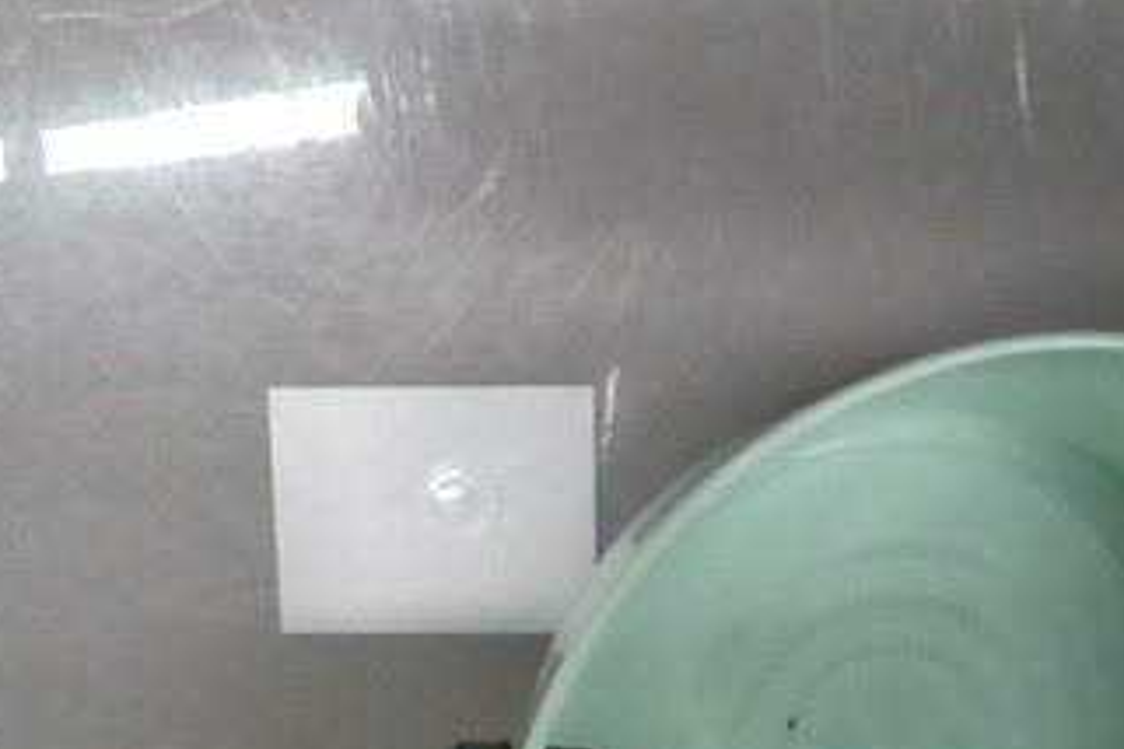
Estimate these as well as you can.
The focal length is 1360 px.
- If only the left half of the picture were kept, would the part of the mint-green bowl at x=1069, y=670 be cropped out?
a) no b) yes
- b
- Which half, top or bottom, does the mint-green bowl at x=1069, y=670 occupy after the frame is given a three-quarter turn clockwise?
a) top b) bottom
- a
